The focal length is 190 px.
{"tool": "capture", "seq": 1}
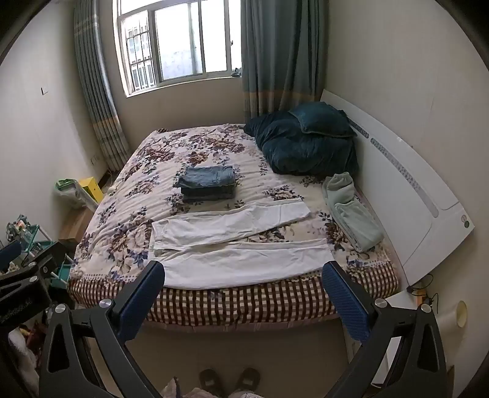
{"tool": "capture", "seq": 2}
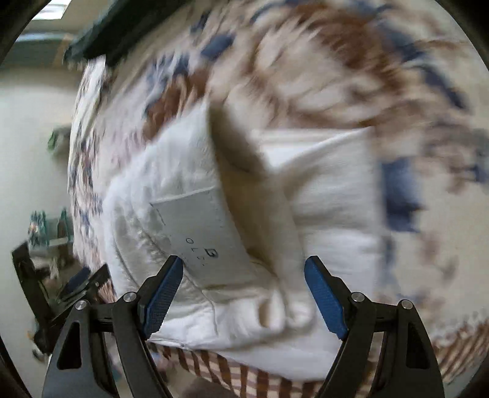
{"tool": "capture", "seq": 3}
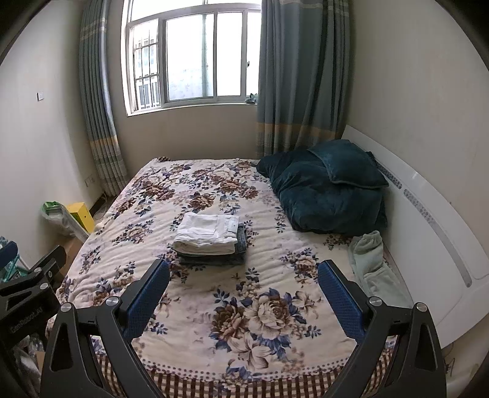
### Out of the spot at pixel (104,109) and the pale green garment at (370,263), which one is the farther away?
The spot at pixel (104,109)

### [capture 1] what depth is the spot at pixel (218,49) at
Approximately 163 cm

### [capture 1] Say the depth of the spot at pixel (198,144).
Approximately 152 cm

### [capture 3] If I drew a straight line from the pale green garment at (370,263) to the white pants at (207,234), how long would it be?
Approximately 85 cm

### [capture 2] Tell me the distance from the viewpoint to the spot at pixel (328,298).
Approximately 7 cm

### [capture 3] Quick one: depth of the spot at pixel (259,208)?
Approximately 122 cm

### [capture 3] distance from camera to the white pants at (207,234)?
Approximately 83 cm

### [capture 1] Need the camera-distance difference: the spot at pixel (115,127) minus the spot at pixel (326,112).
Approximately 89 cm

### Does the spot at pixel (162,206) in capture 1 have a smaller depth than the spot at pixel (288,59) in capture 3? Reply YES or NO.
YES

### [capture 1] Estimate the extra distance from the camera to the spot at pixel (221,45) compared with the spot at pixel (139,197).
Approximately 53 cm

